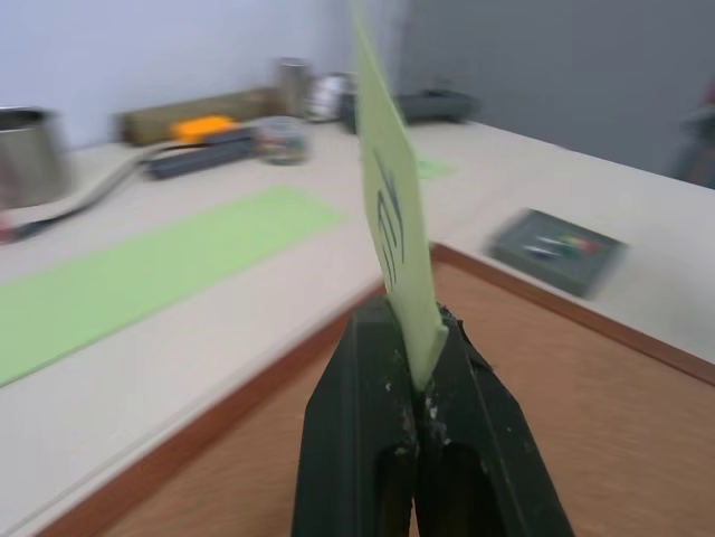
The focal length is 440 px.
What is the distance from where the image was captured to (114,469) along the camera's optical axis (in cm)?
19.6

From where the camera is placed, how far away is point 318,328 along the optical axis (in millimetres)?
282

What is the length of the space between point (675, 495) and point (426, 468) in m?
0.20

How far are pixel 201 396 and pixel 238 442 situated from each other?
0.04 metres

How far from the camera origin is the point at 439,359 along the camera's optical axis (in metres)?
0.07

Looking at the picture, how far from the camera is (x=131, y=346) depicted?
262mm

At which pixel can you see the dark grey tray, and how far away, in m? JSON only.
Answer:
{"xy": [553, 248], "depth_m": 0.369}

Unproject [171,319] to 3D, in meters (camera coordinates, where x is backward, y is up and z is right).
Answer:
(-0.284, -0.031, -0.121)

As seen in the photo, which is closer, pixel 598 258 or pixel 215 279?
pixel 215 279

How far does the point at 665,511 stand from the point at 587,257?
217mm

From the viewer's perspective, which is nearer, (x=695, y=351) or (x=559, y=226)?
(x=695, y=351)

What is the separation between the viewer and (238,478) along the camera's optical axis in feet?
0.62

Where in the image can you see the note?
[391, 213]

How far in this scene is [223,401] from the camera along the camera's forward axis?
223mm

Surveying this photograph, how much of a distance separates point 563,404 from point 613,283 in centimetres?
15.5

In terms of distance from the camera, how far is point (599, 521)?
0.18 m

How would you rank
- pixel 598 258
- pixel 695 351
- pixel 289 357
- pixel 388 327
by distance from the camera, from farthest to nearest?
pixel 598 258, pixel 695 351, pixel 289 357, pixel 388 327

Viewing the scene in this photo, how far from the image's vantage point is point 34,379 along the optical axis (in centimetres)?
23.7

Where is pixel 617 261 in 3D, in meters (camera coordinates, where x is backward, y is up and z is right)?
(-0.369, 0.009, 0.219)
